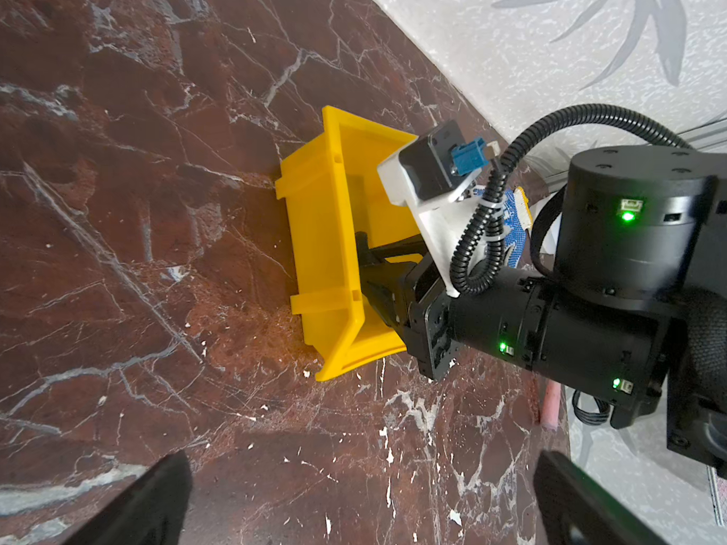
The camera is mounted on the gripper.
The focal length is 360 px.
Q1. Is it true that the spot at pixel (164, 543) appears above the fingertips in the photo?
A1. No.

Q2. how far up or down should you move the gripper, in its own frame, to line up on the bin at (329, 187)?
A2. Up by 2 cm.

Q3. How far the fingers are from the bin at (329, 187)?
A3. About 19 cm.

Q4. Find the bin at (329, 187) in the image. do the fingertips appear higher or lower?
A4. Lower.

